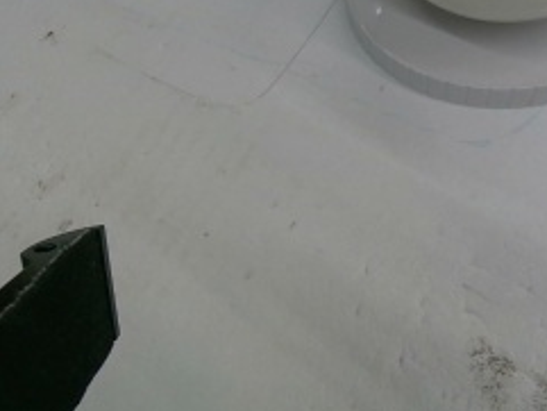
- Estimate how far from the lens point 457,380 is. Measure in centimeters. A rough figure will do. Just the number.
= 20
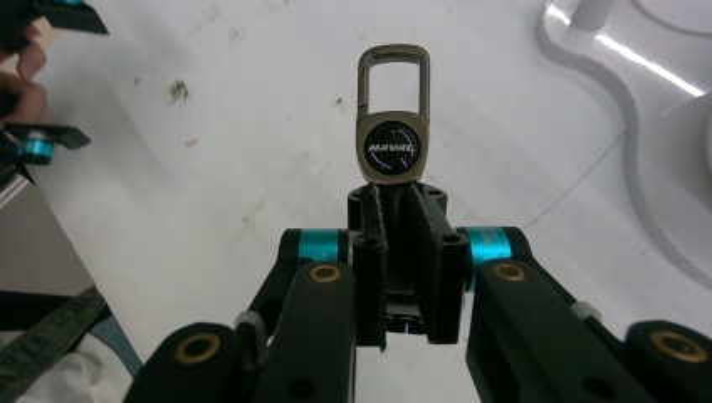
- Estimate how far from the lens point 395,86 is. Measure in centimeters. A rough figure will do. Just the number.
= 28
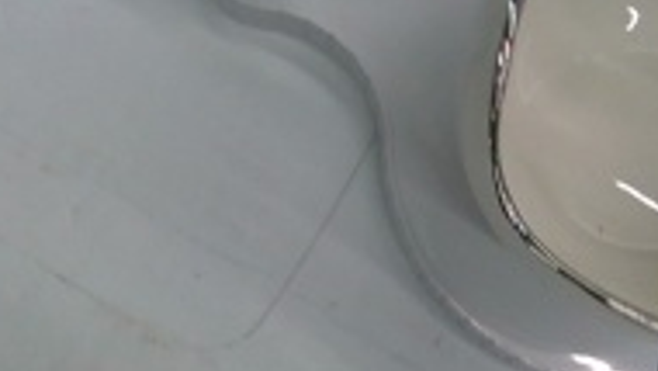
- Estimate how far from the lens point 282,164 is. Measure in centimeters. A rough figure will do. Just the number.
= 28
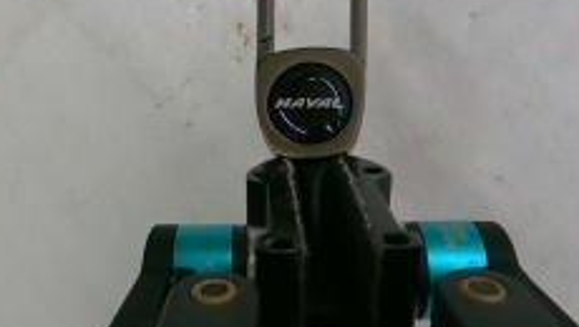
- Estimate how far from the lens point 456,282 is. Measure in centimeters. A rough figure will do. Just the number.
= 7
